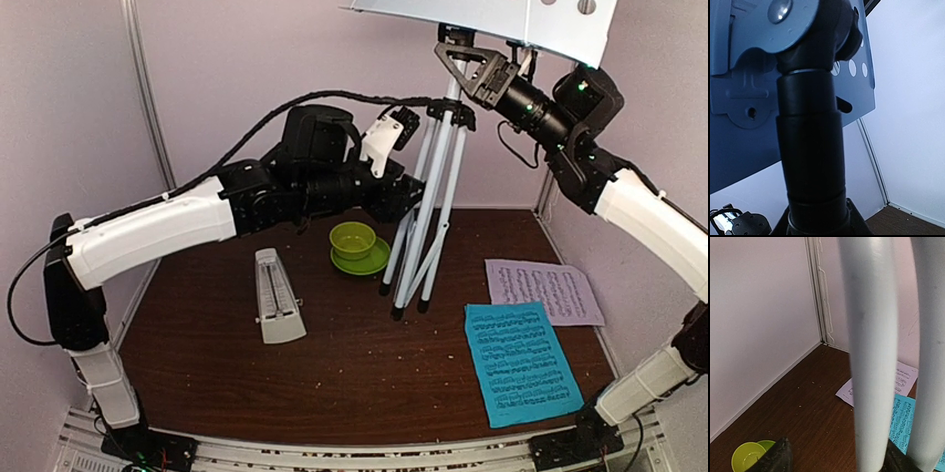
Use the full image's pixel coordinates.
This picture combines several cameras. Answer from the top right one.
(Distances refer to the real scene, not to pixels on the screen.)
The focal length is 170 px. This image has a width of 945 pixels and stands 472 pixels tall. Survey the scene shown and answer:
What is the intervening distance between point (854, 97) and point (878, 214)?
2.943ft

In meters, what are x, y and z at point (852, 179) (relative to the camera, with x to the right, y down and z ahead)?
(0.140, 0.339, 0.863)

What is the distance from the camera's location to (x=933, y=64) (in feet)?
1.41

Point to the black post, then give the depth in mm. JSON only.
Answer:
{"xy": [811, 157], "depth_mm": 50}

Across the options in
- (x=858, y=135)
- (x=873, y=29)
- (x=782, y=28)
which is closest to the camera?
(x=782, y=28)

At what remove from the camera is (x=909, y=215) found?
26.57 inches

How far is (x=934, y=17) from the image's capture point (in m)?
0.36

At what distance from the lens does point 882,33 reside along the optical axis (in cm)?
57.2

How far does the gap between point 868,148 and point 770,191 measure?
1.861ft

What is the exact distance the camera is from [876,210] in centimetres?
86.1

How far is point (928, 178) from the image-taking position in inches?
22.37

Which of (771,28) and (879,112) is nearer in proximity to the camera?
(771,28)

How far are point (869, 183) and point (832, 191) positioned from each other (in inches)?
37.22

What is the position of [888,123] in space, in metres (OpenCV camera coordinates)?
(0.280, 0.028, 0.736)

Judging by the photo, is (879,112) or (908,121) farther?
(879,112)

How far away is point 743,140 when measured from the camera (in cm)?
7.0

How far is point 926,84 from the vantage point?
478 millimetres

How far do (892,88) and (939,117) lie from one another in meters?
0.23
